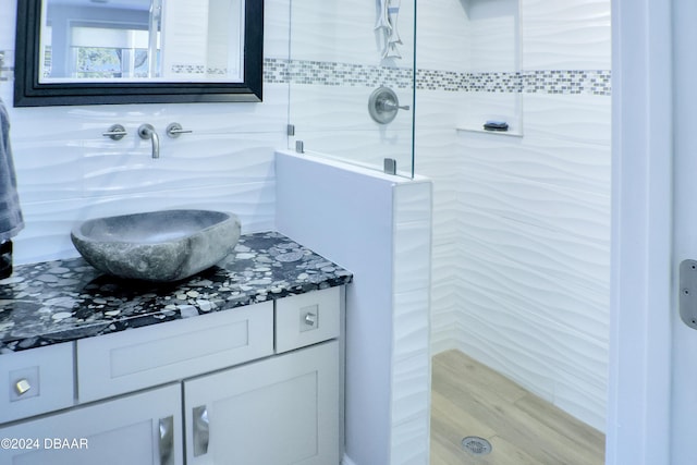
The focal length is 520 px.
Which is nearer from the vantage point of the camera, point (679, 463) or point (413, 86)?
point (679, 463)

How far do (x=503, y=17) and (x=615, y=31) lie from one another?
6.47 ft

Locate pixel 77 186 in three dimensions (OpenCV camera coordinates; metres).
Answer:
(-0.91, -0.15, 1.75)

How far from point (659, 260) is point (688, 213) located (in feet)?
0.23

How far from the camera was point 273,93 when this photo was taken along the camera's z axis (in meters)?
2.07

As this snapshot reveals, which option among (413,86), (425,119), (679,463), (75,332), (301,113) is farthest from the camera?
(425,119)

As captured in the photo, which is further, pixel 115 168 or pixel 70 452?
pixel 115 168

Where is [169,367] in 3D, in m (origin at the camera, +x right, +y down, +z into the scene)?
(-0.48, 0.36, 1.41)

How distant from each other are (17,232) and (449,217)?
201 cm

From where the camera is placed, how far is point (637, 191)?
0.69 metres

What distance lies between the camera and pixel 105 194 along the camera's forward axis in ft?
5.92

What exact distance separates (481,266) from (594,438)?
948 millimetres

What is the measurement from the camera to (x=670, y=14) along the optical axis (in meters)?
0.64

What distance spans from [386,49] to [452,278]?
1581mm

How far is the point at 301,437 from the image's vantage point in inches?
65.4

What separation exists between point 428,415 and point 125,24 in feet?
5.26

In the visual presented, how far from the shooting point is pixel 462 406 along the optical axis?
7.89ft

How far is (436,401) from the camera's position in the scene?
2.45 meters

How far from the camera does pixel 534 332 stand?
8.22 ft

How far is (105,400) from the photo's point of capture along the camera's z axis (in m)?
1.34

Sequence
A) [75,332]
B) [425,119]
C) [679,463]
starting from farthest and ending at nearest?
[425,119] → [75,332] → [679,463]

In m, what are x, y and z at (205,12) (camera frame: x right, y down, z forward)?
(-0.52, -0.80, 1.91)

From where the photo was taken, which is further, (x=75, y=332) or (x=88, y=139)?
(x=88, y=139)
